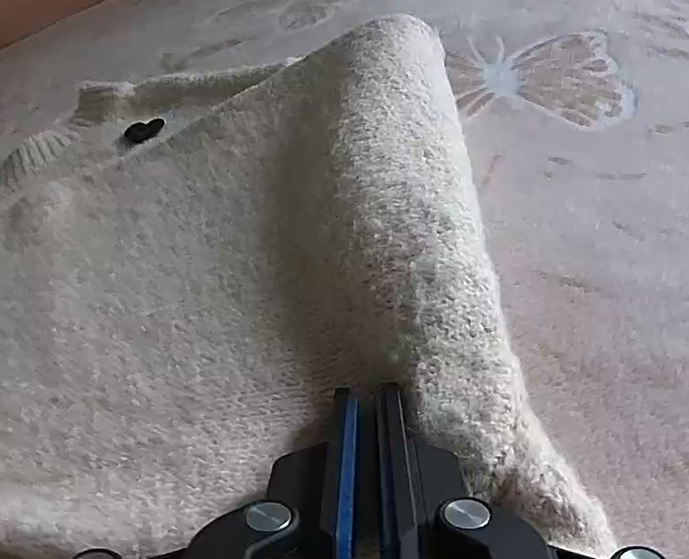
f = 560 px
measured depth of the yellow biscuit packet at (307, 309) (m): Yellow biscuit packet not found.
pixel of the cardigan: (50, 315)
